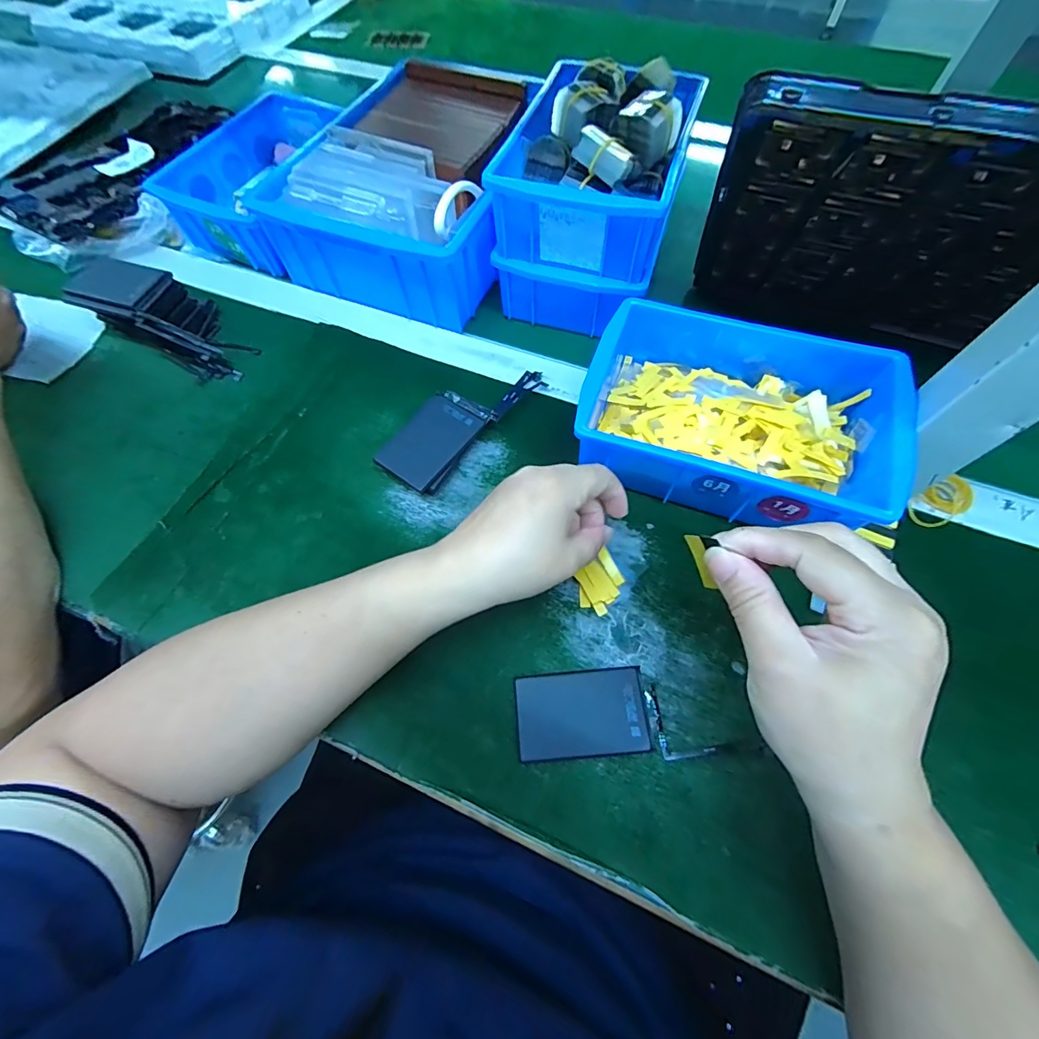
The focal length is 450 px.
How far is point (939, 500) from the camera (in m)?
0.318
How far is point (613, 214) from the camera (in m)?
0.323
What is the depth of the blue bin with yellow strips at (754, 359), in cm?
32.9
